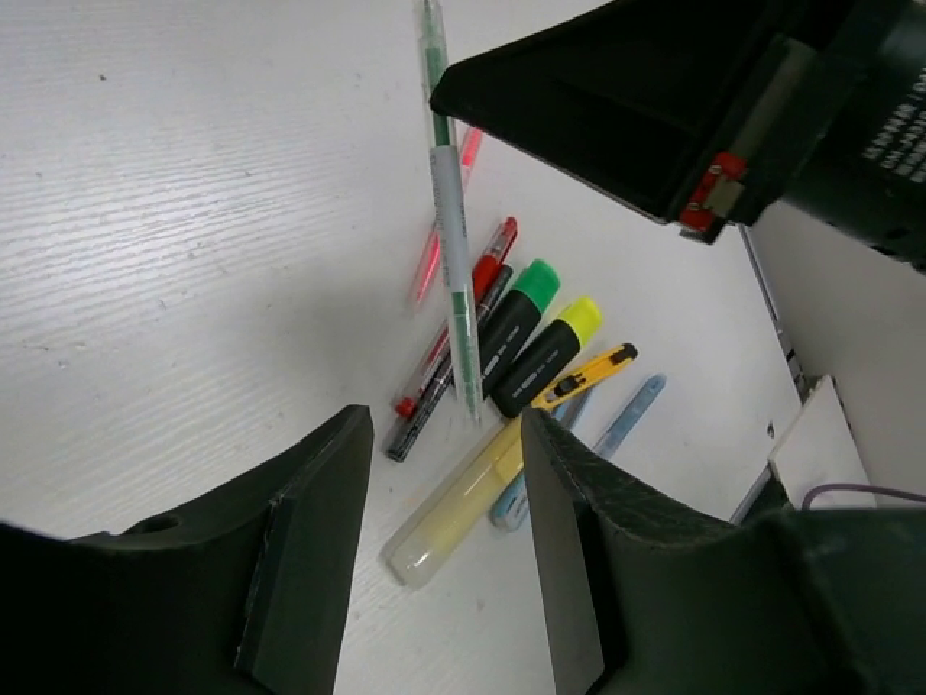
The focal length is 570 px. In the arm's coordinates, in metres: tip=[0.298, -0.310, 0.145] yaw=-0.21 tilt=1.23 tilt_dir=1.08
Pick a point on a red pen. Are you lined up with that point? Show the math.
Red pen: pixel (486, 267)
Spot straight below the gripper: (272, 450)
Gap right in the image ~ 0.117 m
Gap up in the image ~ 0.114 m
Image right, in the arm's axes = (cos(yaw), sin(yaw)) = (cos(-0.21), sin(-0.21)) = (0.978, -0.208)
Image up, in the arm's axes = (-sin(yaw), cos(yaw)) = (0.208, 0.978)
Move = gap right * image right + gap up * image up = 0.117 * (0.978, -0.208) + 0.114 * (0.208, 0.978) = (0.138, 0.087) m
Goal = tip + move = (0.298, -0.310) + (0.138, 0.087) = (0.436, -0.223) m
Distance to move = sqrt(0.138**2 + 0.087**2) = 0.163 m
Lined up (within 0.02 m)? 0.163 >= 0.02, so no
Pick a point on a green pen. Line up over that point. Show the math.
Green pen: pixel (444, 158)
Spot straight below the gripper: (272, 450)
Gap right in the image ~ 0.008 m
Gap up in the image ~ 0.088 m
Image right, in the arm's axes = (cos(yaw), sin(yaw)) = (cos(-0.21), sin(-0.21)) = (0.978, -0.208)
Image up, in the arm's axes = (-sin(yaw), cos(yaw)) = (0.208, 0.978)
Move = gap right * image right + gap up * image up = 0.008 * (0.978, -0.208) + 0.088 * (0.208, 0.978) = (0.026, 0.084) m
Goal = tip + move = (0.298, -0.310) + (0.026, 0.084) = (0.324, -0.226) m
Distance to move = sqrt(0.026**2 + 0.084**2) = 0.088 m
Already lined up (within 0.02 m)? 0.088 >= 0.02, so no
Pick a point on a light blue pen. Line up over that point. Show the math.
Light blue pen: pixel (641, 401)
Spot straight below the gripper: (272, 450)
Gap right in the image ~ 0.269 m
Gap up in the image ~ 0.047 m
Image right, in the arm's axes = (cos(yaw), sin(yaw)) = (cos(-0.21), sin(-0.21)) = (0.978, -0.208)
Image up, in the arm's axes = (-sin(yaw), cos(yaw)) = (0.208, 0.978)
Move = gap right * image right + gap up * image up = 0.269 * (0.978, -0.208) + 0.047 * (0.208, 0.978) = (0.273, -0.010) m
Goal = tip + move = (0.298, -0.310) + (0.273, -0.010) = (0.571, -0.320) m
Distance to move = sqrt(0.273**2 + (-0.010)**2) = 0.273 m
Already lined up (within 0.02 m)? 0.273 >= 0.02, so no
